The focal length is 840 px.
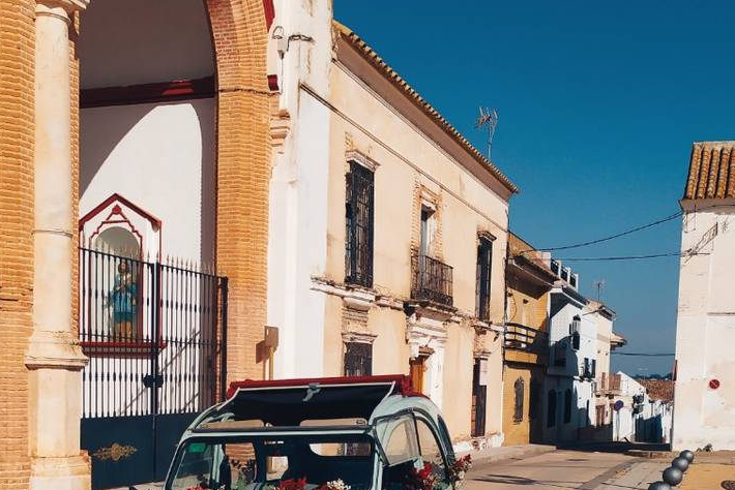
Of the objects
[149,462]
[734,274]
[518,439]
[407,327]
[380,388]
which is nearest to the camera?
[380,388]

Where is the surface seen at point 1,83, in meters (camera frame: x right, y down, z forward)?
(-4.15, -1.84, 9.34)

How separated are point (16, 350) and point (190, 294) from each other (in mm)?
4761

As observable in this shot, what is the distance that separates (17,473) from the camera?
360 inches

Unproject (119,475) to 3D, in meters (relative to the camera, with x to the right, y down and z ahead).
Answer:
(-3.52, 3.27, 11.63)

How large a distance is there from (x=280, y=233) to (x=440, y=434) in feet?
30.6

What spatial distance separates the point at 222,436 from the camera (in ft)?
15.6

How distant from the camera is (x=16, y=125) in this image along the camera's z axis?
9415 millimetres

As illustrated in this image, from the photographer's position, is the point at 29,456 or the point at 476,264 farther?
the point at 476,264

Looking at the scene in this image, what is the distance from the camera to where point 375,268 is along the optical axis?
18348mm

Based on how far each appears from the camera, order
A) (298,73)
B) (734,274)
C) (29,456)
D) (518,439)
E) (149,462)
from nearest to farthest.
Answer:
(29,456)
(149,462)
(298,73)
(734,274)
(518,439)

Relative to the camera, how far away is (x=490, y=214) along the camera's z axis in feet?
90.4

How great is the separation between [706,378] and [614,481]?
9.29m

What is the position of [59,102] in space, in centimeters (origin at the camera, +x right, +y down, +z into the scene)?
(-369, -171, 990)

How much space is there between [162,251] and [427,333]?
8.35m

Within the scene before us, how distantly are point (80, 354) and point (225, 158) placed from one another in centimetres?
522

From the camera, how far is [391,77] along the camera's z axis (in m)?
18.6

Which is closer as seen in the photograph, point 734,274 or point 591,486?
point 591,486

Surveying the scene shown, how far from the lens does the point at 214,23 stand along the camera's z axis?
14.3 metres

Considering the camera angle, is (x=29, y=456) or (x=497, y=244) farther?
(x=497, y=244)

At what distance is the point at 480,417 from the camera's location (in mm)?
26138

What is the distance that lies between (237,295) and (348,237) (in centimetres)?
389

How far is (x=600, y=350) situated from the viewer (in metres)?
50.3
